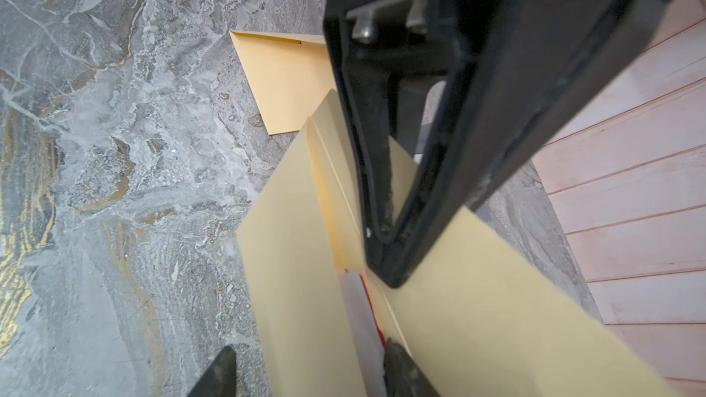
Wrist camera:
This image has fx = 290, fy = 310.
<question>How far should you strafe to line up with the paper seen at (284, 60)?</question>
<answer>Left by 3.5 centimeters</answer>
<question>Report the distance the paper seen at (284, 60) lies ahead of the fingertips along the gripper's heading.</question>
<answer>Roughly 26.8 centimeters</answer>
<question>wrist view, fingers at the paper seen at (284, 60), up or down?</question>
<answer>Up</answer>
